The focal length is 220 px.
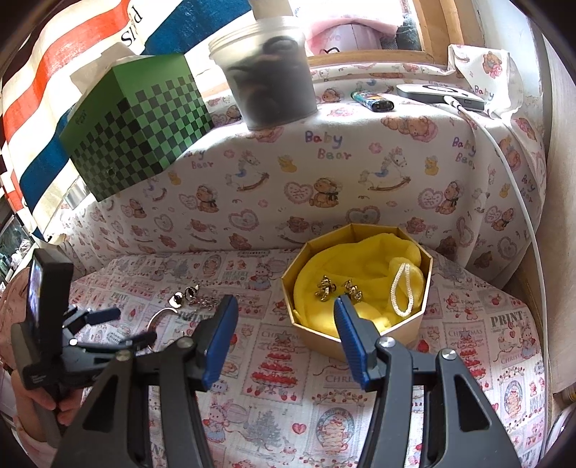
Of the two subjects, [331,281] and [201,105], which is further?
[201,105]

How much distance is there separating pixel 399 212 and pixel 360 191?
0.156ft

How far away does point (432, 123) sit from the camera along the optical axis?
12.9cm

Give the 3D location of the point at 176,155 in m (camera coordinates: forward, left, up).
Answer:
(0.207, 0.121, 0.096)

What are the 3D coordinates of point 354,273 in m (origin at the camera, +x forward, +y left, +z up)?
(0.196, -0.063, -0.028)

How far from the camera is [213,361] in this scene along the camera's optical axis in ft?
0.245

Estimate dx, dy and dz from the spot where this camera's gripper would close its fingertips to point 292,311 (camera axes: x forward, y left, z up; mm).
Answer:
(29, -3, -14)

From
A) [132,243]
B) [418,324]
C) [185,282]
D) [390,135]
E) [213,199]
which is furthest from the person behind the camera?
[132,243]

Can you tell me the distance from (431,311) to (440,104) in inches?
7.50

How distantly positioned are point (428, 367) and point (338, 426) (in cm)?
9.8

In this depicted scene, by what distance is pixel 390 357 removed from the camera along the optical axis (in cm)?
6.7

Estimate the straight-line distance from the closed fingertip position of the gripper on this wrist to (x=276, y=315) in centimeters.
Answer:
8.4

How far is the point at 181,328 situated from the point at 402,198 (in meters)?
0.268

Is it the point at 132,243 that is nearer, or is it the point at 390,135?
the point at 390,135

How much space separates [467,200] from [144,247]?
465 millimetres

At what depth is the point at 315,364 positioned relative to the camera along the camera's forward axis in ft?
0.515

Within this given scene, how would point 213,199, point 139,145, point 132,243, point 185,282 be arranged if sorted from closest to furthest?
point 139,145 → point 213,199 → point 185,282 → point 132,243

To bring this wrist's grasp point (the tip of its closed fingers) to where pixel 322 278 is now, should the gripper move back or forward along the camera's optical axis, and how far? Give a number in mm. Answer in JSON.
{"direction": "forward", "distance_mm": 67}

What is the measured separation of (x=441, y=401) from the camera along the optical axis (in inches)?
1.73

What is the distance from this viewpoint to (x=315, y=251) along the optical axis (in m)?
0.215

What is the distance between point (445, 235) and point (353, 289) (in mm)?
139

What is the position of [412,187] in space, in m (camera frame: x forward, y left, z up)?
(0.170, -0.113, 0.050)

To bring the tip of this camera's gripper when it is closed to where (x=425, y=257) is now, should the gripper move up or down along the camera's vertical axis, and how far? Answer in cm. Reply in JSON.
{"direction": "up", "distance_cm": 2.5}

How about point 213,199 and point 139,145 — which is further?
point 213,199

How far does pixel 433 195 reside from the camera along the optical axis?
0.172 meters

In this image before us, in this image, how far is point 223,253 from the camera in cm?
29.0

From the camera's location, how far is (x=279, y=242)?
265 mm
